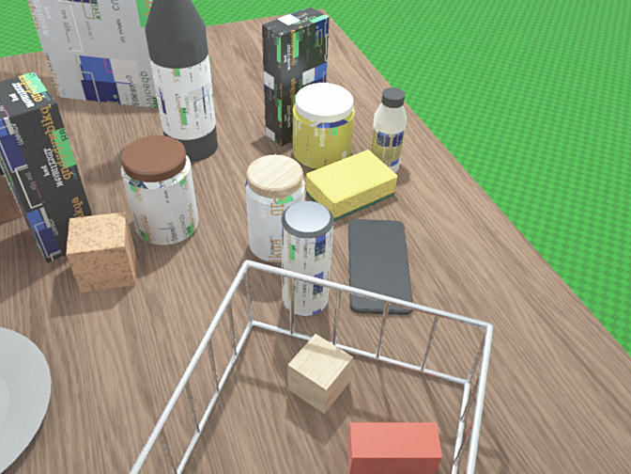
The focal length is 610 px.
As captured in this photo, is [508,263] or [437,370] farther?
[508,263]

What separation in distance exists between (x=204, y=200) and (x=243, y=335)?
235mm

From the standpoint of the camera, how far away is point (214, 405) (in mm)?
602

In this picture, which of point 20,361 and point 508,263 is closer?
point 20,361

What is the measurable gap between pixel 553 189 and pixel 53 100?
67.54 inches

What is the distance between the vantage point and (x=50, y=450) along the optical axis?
56.9cm

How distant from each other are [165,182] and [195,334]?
17.4cm

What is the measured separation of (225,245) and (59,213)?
19.7 centimetres

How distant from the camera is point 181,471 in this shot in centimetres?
55.2

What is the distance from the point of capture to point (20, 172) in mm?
638

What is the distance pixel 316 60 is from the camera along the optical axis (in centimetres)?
85.3

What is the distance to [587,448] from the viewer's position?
0.587m

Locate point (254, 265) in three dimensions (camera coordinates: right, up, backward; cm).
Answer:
(-6.0, -2.8, -59.9)

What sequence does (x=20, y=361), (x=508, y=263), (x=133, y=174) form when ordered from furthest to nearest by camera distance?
(x=508, y=263) > (x=133, y=174) > (x=20, y=361)

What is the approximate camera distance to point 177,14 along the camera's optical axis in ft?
2.402

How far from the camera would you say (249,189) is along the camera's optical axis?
681 millimetres

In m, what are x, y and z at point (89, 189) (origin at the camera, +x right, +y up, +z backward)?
(-0.309, 0.065, -0.827)
